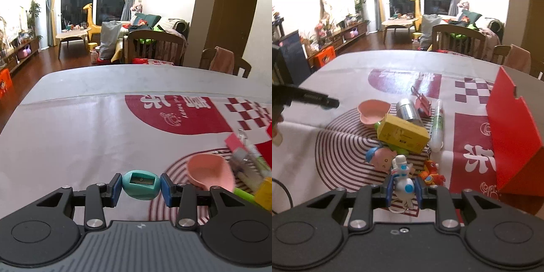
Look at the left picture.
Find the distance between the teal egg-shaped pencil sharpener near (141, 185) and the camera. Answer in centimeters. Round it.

approx. 13 centimeters

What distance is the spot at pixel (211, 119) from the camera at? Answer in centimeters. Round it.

approx. 30 centimeters

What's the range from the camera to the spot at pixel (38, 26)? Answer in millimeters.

approx. 2752 millimeters

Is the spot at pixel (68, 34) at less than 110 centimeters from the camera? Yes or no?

no

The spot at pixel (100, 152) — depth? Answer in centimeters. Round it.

approx. 22 centimeters

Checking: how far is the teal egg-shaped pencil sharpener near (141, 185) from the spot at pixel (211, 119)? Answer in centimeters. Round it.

approx. 24 centimeters

